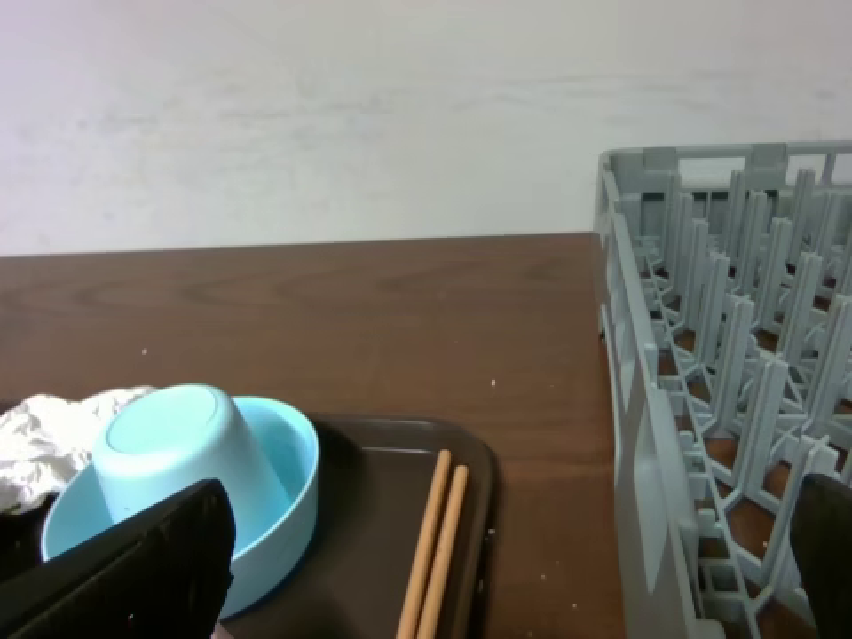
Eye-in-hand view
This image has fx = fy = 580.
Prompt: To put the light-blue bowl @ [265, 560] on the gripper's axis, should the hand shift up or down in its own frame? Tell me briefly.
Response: The gripper should go down.

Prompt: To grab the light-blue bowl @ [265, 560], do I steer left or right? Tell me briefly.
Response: The light-blue bowl @ [265, 560] lies to the gripper's left.

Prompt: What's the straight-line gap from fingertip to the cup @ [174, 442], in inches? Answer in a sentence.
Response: From the fingertips, the distance to the cup @ [174, 442] comes to 7.6 in.

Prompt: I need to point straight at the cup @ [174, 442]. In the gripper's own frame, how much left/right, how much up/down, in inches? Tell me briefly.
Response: You'd move 5.2 in left and 2.9 in down.

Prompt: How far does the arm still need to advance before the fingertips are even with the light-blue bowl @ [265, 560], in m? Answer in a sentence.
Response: The approach-axis offset between the TCP and the light-blue bowl @ [265, 560] is 0.106 m.

